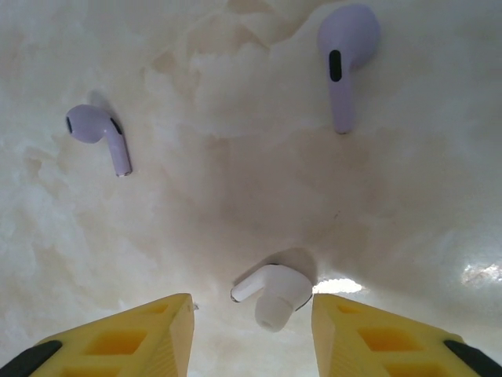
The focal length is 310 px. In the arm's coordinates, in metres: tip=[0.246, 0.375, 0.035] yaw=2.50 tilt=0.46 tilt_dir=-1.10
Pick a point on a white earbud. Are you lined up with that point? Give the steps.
White earbud: at (274, 293)
Spot straight below the gripper: (274, 278)
Gap right in the image: about 0.002 m
Gap up in the image: about -0.004 m
Image right, in the arm's axes = (cos(yaw), sin(yaw)) = (cos(2.50), sin(2.50)) = (-0.801, 0.598)
Image up, in the arm's axes = (-sin(yaw), cos(yaw)) = (-0.598, -0.801)
Move = gap right * image right + gap up * image up = 0.002 * (-0.801, 0.598) + (-0.004) * (-0.598, -0.801) = (0.001, 0.004) m
Goal = tip + move = (0.246, 0.375) + (0.001, 0.004) = (0.247, 0.379) m
Distance to move = sqrt(0.001^2 + 0.004^2) = 0.004 m
Lined up (within 0.02 m)? 0.004 < 0.02, so yes
